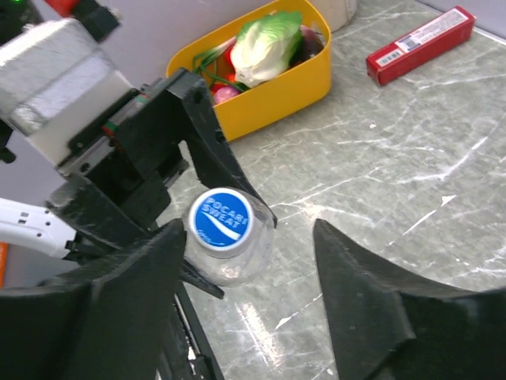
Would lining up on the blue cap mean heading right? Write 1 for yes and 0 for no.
0
